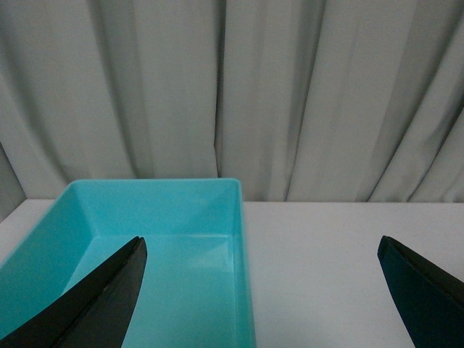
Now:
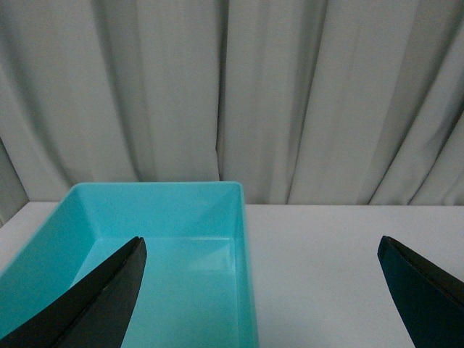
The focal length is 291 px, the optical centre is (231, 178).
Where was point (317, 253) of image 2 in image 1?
[316, 250]
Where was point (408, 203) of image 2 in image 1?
[408, 200]
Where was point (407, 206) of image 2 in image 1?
[406, 203]
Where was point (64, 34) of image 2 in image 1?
[60, 29]
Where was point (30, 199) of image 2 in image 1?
[27, 197]
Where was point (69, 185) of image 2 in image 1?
[66, 183]
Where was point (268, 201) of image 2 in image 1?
[267, 198]
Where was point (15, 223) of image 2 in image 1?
[12, 221]
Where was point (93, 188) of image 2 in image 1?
[90, 186]
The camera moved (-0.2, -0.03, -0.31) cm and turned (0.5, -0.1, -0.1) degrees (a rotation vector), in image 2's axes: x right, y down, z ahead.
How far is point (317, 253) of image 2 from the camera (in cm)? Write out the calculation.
Same point in image 1: (316, 250)
Lens distortion: small
Corrected for the turn = (316, 250) rotated by (-0.5, 0.1, 0.1) degrees = (317, 253)
Shift in x = 317 - 317 = 0 px, too small to triangulate
Depth ≈ 43.8 cm
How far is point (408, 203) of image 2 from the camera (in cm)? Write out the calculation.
Same point in image 1: (408, 200)
Lens distortion: small
Corrected for the turn = (408, 200) rotated by (-0.5, 0.1, 0.1) degrees = (409, 203)
Shift in x = 409 - 408 = 1 px, too small to triangulate
Depth ≈ 54.5 cm
